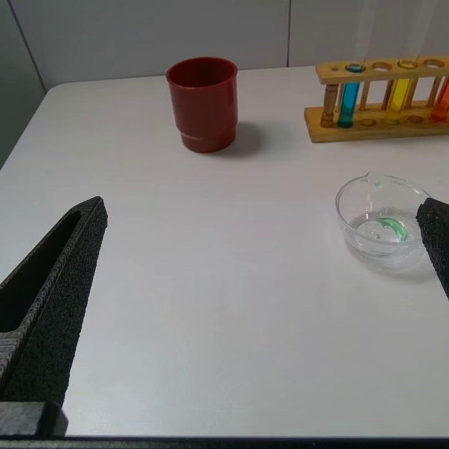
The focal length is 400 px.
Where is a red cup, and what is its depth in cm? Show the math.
Pixel: (207, 97)
Opposite edges: (202, 57), (202, 152)
Span in pixels = 152 − 57 = 95 px
Physical span ≈ 11.4 cm
Distance from the camera = focal length × physical span / span in pixels = 400 × 11.4 / 95 = 48.0 cm
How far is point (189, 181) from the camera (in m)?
0.462
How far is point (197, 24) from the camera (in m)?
0.609
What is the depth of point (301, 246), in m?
0.387
